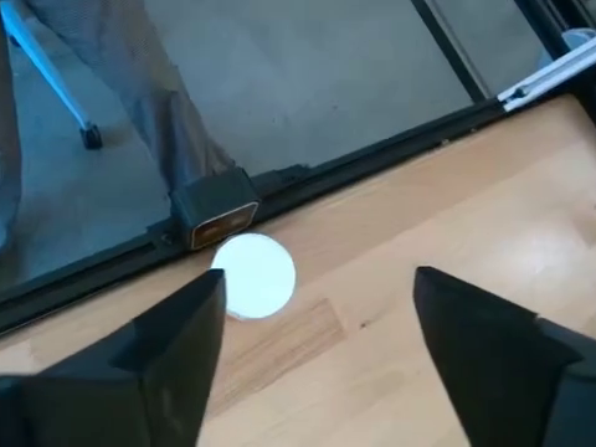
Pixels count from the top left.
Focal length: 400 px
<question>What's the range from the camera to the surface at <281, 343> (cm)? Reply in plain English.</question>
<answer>Looking through the camera, the surface at <281, 343> is about 27.9 cm away.</answer>
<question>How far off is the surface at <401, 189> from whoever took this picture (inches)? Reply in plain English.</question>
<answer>Along the camera's viewing axis, the surface at <401, 189> is 13.7 in out.</answer>
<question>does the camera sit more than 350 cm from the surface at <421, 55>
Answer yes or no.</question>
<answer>no</answer>
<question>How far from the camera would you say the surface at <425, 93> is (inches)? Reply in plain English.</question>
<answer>The range from the camera to the surface at <425, 93> is 62.3 in.</answer>
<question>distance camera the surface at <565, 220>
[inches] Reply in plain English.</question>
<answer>From where the picture was taken, the surface at <565, 220> is about 15.5 in away.</answer>
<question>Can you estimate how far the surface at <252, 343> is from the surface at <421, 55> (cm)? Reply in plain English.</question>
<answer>The actual distance between the surface at <421, 55> and the surface at <252, 343> is close to 165.6 cm.</answer>
